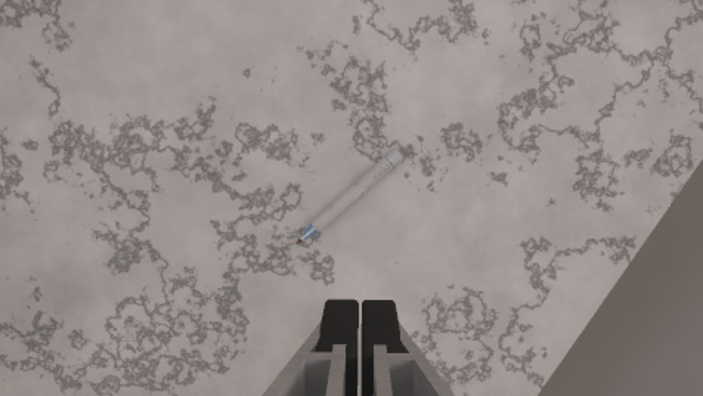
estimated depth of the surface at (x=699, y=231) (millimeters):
641
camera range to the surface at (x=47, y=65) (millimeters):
366
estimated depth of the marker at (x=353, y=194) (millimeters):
364
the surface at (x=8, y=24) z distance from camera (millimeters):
361
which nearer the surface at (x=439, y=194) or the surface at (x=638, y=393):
surface at (x=439, y=194)
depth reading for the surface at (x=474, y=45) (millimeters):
356
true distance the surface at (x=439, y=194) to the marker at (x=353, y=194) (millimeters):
78
